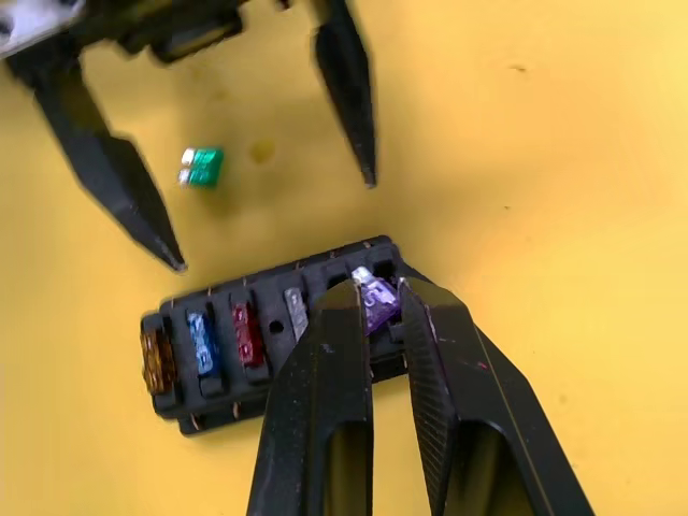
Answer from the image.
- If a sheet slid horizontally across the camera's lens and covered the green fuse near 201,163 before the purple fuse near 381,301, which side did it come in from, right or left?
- left
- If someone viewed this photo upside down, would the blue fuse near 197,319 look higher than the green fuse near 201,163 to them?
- yes
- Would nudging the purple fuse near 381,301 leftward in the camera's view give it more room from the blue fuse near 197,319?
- no
